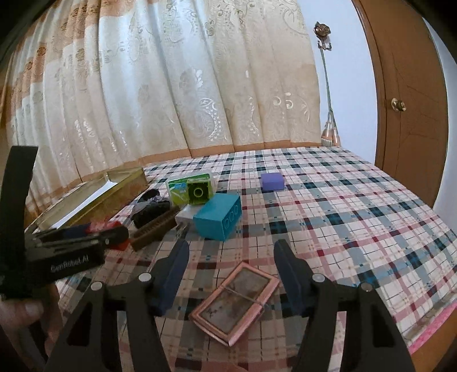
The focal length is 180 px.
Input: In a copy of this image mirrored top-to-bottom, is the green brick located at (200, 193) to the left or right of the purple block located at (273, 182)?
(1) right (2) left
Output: 2
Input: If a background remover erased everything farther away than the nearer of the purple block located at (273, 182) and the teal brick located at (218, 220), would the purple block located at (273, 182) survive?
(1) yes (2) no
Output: 2
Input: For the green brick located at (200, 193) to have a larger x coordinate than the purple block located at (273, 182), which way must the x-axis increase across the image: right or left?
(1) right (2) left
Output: 2
